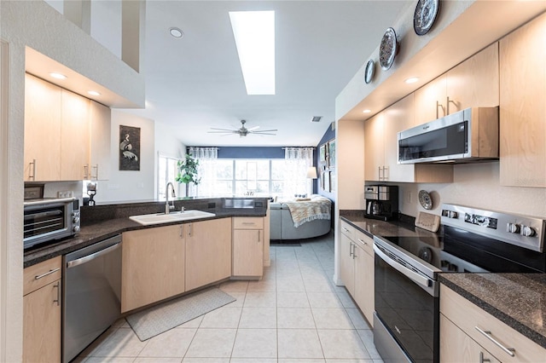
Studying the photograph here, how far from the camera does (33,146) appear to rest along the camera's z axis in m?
1.61

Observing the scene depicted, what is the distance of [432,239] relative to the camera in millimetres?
1713

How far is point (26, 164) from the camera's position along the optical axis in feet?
5.14

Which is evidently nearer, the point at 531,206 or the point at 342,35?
the point at 531,206

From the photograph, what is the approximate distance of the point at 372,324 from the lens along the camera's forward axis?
184cm

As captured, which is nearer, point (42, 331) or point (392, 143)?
point (42, 331)

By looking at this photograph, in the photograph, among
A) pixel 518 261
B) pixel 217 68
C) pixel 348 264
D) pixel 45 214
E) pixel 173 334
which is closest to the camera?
pixel 518 261

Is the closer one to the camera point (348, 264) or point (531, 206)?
point (531, 206)

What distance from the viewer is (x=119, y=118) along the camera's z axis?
4859 millimetres

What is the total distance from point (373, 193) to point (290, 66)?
7.22 feet

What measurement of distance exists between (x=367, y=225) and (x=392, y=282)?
735 mm

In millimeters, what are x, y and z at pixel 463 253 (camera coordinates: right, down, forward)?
(1147, 434, 1390)

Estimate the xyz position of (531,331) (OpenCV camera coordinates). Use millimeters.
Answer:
(757, 438, 675)

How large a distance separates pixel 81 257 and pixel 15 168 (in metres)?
0.78

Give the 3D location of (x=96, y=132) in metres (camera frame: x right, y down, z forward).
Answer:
(-1.63, -0.45, 2.14)

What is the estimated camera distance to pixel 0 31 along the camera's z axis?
1018 millimetres

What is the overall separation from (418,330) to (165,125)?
6329mm

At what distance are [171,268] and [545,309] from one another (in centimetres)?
251

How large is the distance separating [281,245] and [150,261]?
2.71 meters

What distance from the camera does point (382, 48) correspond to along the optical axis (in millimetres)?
1634

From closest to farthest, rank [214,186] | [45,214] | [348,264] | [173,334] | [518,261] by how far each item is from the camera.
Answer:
1. [518,261]
2. [45,214]
3. [173,334]
4. [348,264]
5. [214,186]

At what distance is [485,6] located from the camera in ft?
3.16

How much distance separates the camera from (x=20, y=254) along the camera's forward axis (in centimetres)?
109
